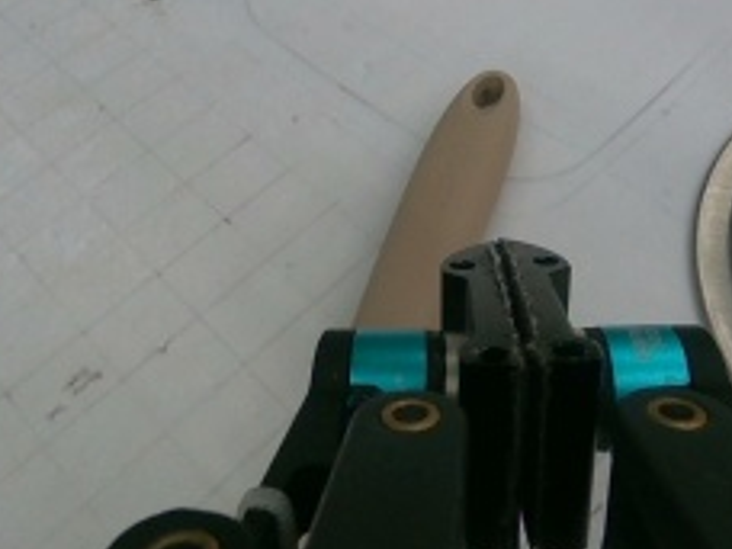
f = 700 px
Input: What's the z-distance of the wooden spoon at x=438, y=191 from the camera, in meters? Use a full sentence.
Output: From the viewpoint of this photo, the wooden spoon at x=438, y=191 is 0.178 meters away.
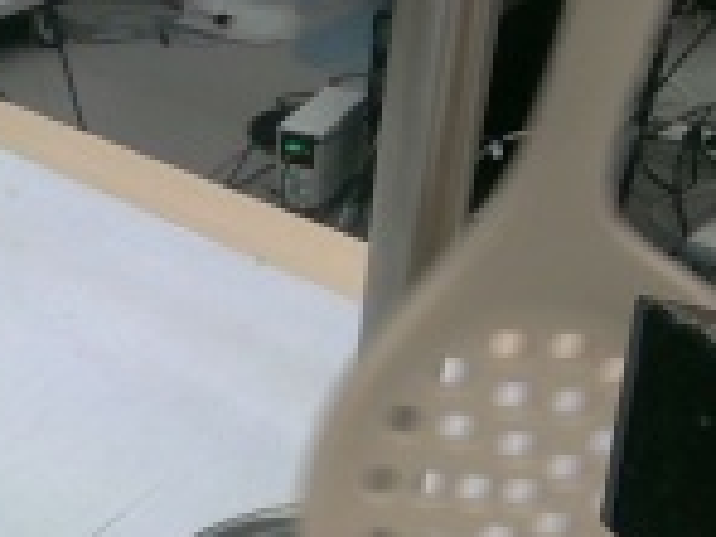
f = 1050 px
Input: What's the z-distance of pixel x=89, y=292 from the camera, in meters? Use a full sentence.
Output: From the viewpoint of this photo, pixel x=89, y=292 is 0.460 meters away.
